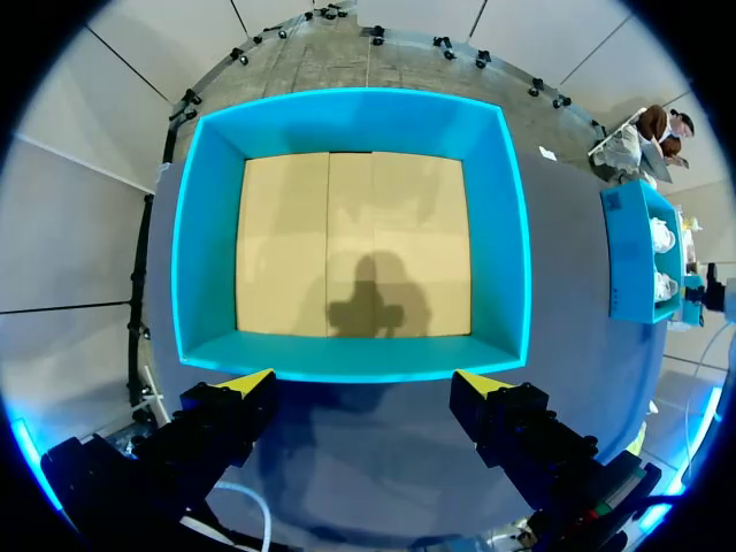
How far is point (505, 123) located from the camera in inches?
8.11

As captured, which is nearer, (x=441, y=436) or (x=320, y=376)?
(x=320, y=376)

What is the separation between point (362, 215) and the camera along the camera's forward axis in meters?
0.34

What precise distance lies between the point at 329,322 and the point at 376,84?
147.4 cm

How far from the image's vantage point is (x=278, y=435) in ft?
1.11

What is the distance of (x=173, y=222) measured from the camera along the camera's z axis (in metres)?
0.34

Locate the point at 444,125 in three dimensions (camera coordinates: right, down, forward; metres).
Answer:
(0.102, -0.202, 0.257)

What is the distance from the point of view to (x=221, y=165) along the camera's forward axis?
10.55 inches

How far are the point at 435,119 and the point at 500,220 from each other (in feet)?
0.49

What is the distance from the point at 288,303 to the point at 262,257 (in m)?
0.08

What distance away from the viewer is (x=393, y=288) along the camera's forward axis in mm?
338

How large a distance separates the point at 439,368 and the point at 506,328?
97mm

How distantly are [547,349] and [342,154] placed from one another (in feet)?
1.61

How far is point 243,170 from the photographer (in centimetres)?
33.3

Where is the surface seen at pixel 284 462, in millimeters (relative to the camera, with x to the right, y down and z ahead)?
(-150, 335, 340)

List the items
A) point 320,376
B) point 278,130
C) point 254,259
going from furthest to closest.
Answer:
point 254,259 → point 278,130 → point 320,376

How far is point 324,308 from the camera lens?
0.34 meters

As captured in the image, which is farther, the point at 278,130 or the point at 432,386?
the point at 432,386

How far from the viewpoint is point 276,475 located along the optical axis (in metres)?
0.34

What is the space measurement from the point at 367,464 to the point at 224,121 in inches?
22.45

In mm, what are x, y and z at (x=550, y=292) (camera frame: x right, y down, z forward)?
(331, 20, 345)

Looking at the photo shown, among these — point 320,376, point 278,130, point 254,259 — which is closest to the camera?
point 320,376

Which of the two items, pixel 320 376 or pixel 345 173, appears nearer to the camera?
pixel 320 376
